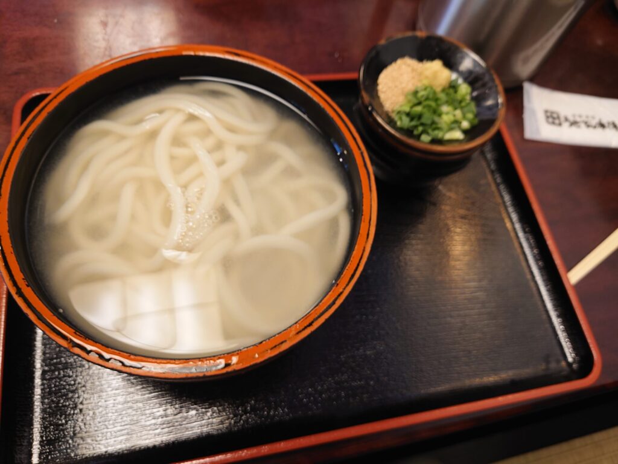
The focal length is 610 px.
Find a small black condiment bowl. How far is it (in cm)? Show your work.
Position in the image: (402, 143)
Edges: (388, 181), (458, 43)
Size in the image = sqrt((458 - 388)^2 + (181 - 43)^2) = 155 px
Actual size ≈ 8.7 cm
Depth = focal length * actual size / size in the image = 610 * 8.7 / 155 = 34.2 cm
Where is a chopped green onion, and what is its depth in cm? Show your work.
Position in the image: (437, 112)
Edges: (393, 118), (475, 107)
Size in the image = sqrt((475 - 393)^2 + (118 - 107)^2) = 83 px
Actual size ≈ 4.7 cm
Depth = focal length * actual size / size in the image = 610 * 4.7 / 83 = 34.5 cm
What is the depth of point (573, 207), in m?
0.388
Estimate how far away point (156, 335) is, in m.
0.278
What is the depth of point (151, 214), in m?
0.302
